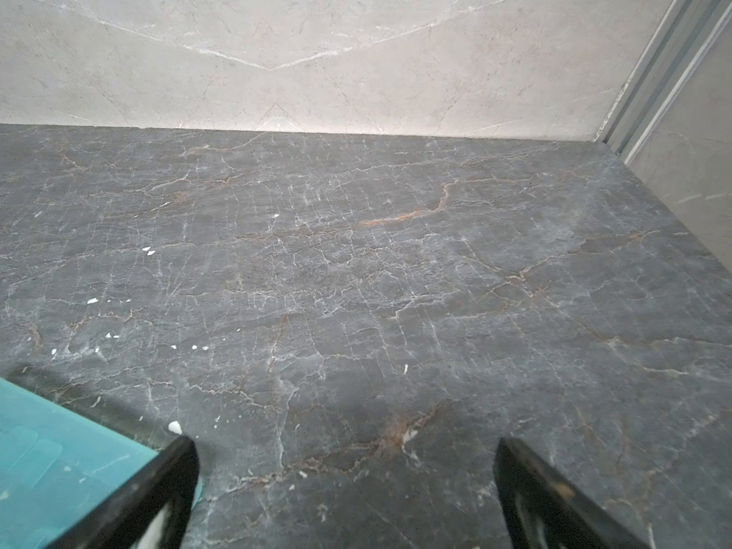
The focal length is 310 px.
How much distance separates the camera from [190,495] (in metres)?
0.078

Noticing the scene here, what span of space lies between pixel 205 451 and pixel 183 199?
26.9cm

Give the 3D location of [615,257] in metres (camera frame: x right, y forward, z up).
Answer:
(0.204, 0.262, 0.013)

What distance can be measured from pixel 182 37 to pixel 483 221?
38.7cm

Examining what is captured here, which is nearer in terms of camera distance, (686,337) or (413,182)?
(686,337)

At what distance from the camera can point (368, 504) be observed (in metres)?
0.147

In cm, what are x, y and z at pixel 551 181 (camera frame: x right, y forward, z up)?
(19.4, 33.3, 9.1)

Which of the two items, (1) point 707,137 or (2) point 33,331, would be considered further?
(1) point 707,137

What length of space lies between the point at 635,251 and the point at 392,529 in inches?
10.92

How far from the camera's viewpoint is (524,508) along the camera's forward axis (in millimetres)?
88

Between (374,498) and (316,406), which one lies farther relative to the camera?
(316,406)

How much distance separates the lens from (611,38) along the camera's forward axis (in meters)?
0.340

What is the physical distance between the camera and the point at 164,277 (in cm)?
22.9

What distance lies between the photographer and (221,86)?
0.377 m

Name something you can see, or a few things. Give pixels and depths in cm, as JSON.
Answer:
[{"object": "teal translucent board", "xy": [24, 460], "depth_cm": 14.8}]

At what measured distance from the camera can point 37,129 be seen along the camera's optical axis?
14.64 inches

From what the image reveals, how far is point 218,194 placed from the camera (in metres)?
0.298

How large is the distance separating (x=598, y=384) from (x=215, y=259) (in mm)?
276
